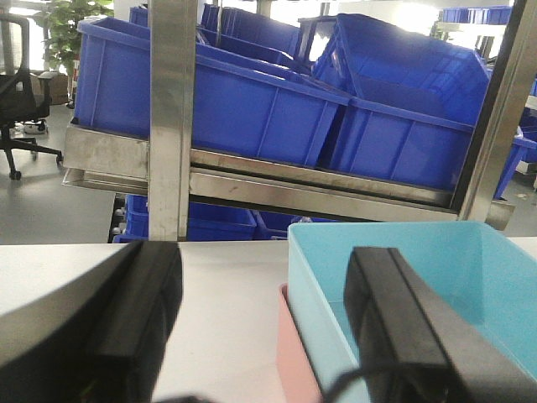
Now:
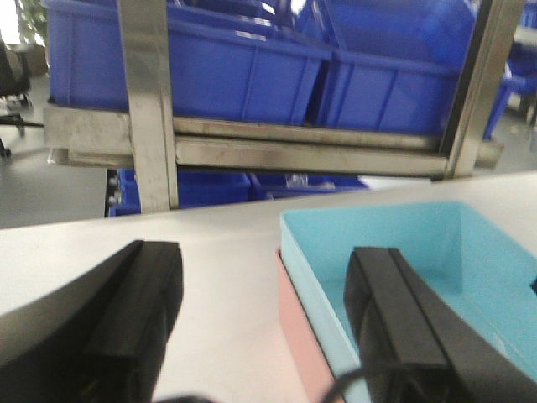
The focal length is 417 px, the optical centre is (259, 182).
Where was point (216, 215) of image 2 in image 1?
[222, 249]
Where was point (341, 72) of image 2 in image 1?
[357, 119]
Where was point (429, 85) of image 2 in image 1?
[442, 139]
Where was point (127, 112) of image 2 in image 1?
[146, 139]
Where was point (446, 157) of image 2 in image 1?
[457, 211]
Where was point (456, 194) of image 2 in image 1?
hidden
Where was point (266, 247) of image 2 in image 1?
[269, 286]
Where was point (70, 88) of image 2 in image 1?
[94, 112]
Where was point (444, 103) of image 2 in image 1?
[456, 158]
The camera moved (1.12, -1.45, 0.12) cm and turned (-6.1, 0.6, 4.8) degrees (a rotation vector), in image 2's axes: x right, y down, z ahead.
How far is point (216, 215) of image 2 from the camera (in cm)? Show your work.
In image 1: (222, 249)
Lens distortion: small
Without the rotation = (222, 249) rotated by (6.1, -0.6, -4.8) degrees = (222, 207)
Shift in y = 207 - 215 = -8 px, too small to triangulate
Depth ≈ 72.7 cm
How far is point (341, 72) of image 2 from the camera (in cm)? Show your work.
In image 1: (357, 119)
Lens distortion: small
Without the rotation = (357, 119) rotated by (6.1, -0.6, -4.8) degrees = (347, 65)
Shift in y = 65 - 72 = -7 px, too small to triangulate
Depth ≈ 77.0 cm
